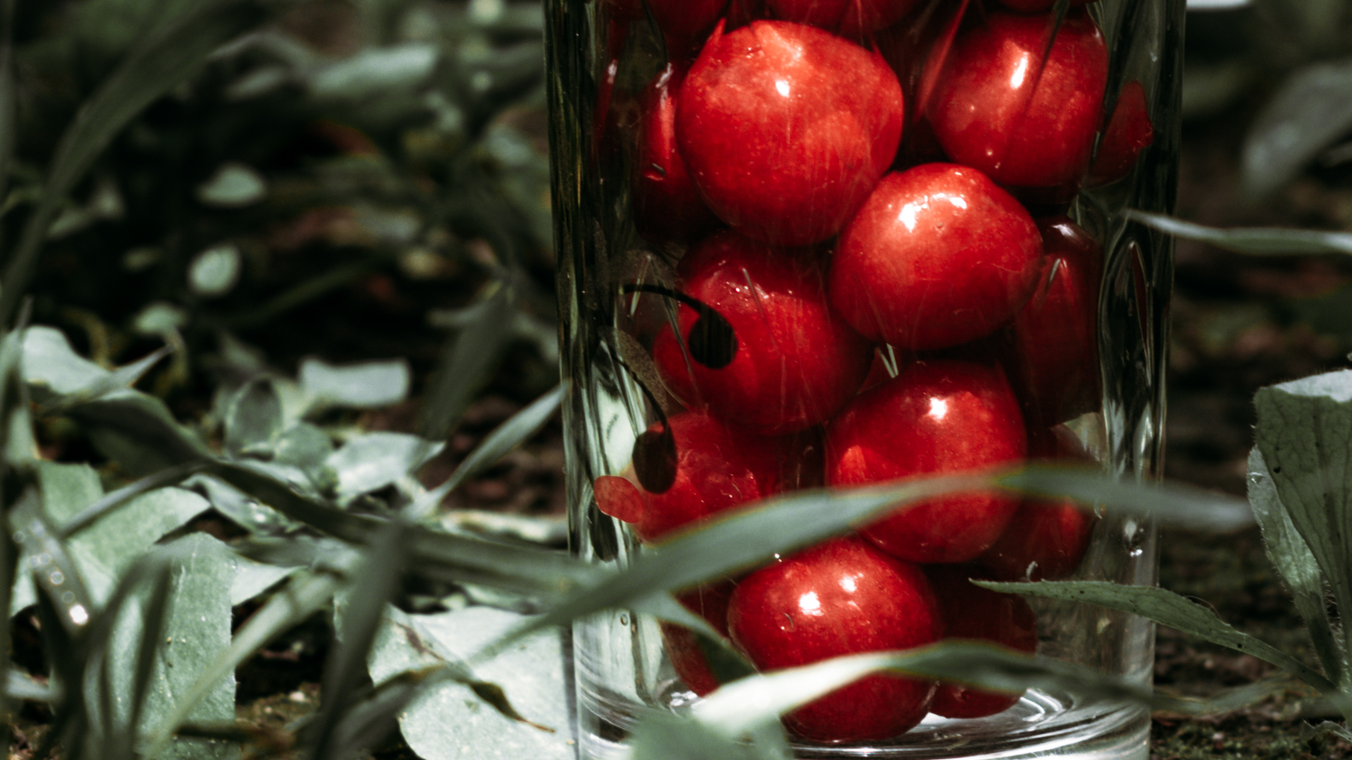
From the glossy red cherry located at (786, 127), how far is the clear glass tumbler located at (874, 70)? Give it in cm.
1.2
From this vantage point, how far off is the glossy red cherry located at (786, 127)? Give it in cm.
47.5
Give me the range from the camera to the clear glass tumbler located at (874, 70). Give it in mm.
479
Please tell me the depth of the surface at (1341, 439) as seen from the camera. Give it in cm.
47.9
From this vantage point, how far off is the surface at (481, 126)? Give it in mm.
634
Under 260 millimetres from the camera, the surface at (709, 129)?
no
